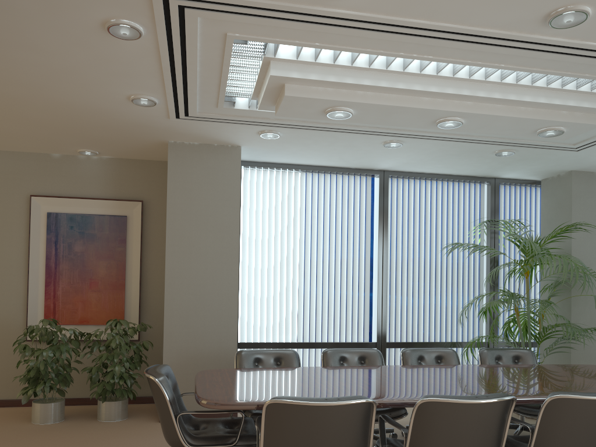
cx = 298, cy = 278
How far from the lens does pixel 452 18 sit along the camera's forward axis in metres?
2.98

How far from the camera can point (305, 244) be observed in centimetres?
663

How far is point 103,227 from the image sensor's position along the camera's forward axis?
6.28 metres

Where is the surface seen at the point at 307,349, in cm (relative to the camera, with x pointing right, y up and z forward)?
(12, -92, 663)

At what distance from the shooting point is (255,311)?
21.3 ft

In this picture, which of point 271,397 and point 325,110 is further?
point 325,110

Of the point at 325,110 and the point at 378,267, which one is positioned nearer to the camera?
the point at 325,110

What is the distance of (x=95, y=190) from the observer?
6.31m

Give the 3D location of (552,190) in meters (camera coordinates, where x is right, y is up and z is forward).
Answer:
(3.43, 1.19, 6.93)

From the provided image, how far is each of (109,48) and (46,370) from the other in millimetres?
3421

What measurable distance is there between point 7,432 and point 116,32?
13.0 ft

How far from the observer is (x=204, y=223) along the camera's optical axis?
5641 mm

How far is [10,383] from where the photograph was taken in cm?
608

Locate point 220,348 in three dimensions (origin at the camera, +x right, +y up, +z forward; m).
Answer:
(-0.85, -0.78, 5.65)

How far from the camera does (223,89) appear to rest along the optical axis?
409cm

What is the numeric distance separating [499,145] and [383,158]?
1311 mm

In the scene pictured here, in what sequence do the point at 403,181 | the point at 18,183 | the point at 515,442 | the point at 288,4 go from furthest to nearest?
the point at 403,181 → the point at 18,183 → the point at 515,442 → the point at 288,4

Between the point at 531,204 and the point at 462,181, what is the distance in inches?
44.1

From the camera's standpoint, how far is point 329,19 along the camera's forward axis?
9.80 ft

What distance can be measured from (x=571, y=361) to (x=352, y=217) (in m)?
3.34

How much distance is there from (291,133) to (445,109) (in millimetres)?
1760

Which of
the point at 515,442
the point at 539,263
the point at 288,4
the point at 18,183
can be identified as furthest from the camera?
the point at 18,183

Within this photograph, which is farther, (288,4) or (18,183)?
(18,183)
